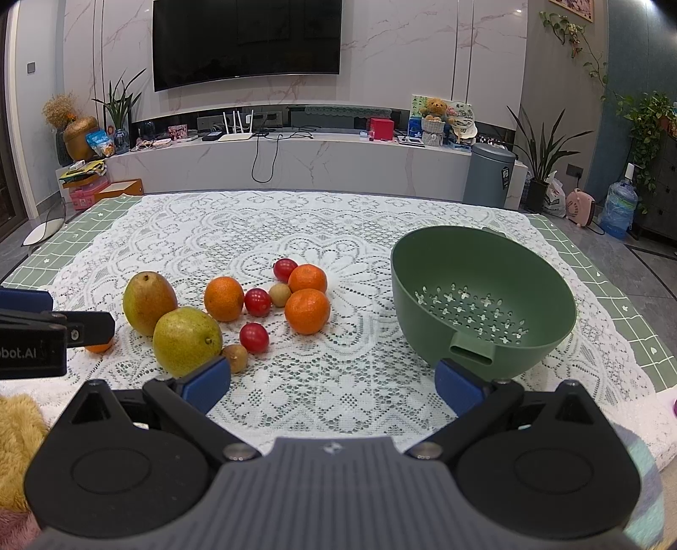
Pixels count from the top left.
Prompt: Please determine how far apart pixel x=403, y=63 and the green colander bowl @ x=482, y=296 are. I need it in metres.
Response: 1.810 m

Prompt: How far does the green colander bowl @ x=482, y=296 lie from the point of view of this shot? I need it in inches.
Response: 14.6 in

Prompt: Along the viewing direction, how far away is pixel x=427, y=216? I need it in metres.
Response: 0.584 m

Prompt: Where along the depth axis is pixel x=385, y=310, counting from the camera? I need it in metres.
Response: 0.355 m

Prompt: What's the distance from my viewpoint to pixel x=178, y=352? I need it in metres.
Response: 0.239 m

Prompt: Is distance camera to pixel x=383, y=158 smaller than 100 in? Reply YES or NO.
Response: YES

